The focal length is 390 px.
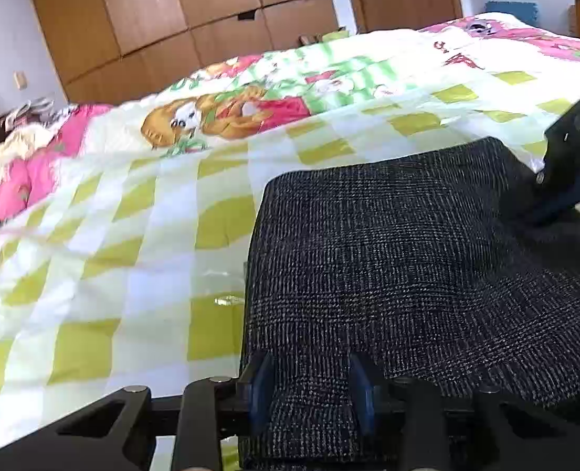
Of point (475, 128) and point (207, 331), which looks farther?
point (475, 128)

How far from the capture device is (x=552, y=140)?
157 mm

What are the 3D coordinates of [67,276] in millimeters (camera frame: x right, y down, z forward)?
(-212, 34, 327)

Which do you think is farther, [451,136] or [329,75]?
[329,75]

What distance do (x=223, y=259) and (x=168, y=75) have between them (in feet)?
6.918

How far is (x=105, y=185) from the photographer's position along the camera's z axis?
50.1cm

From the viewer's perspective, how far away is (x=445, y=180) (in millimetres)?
231

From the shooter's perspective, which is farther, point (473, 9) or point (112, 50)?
point (473, 9)

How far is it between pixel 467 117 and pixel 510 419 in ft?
1.339

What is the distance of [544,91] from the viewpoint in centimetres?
44.1

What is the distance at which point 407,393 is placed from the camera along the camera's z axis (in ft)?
0.293

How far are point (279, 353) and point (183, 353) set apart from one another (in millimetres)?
96

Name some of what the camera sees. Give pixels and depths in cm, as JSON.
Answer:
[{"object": "pants", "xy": [412, 264], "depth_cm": 18.2}, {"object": "quilt", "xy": [123, 243], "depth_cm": 35.4}]

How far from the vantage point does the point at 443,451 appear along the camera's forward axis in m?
0.061

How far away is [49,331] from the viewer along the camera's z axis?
265mm

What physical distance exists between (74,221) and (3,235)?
0.653ft

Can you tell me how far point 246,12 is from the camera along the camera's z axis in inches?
75.71

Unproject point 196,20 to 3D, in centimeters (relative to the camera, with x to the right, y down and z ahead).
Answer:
(-53.5, -121.3, 191.1)
